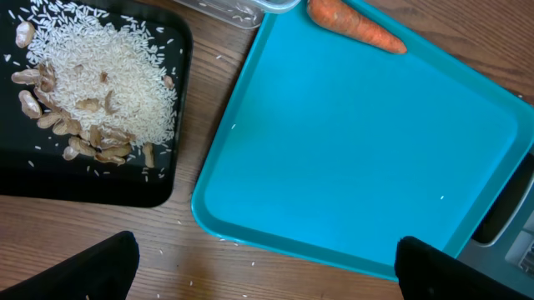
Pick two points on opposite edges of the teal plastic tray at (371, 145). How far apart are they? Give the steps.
Real size ≈ 30.4 cm
Edge pixels: (322, 261), (417, 35)
Size in the image = √((417 − 322)² + (261 − 35)²) = 245 px
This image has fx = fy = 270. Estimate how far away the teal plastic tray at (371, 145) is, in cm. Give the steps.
Depth = focal length × real size ÷ size in the image = 270 × 30.4 ÷ 245 = 33.5 cm
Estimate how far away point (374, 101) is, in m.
0.323
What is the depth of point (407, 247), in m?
0.088
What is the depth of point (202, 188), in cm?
31.3
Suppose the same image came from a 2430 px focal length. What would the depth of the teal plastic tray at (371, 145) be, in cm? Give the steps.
Depth = focal length × real size ÷ size in the image = 2430 × 30.4 ÷ 245 = 301.5 cm
